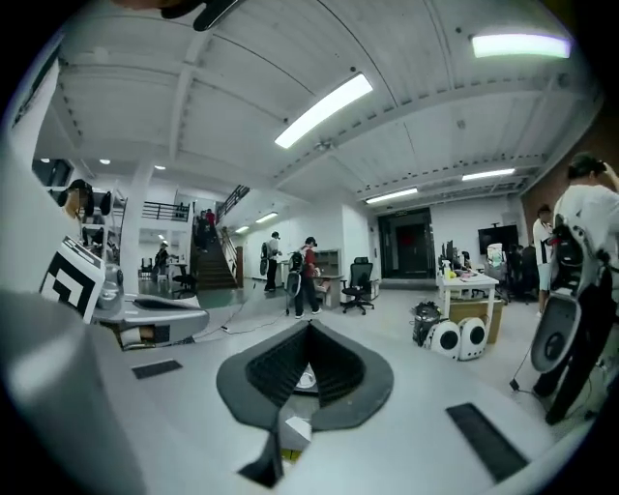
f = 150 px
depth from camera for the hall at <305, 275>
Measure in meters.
2.680 m.
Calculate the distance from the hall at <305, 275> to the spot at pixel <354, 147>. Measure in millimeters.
2363 mm.
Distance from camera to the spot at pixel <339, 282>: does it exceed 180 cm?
Yep.
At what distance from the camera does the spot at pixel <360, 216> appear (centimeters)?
376.8 cm.
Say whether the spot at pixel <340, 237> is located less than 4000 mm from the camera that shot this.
Yep.
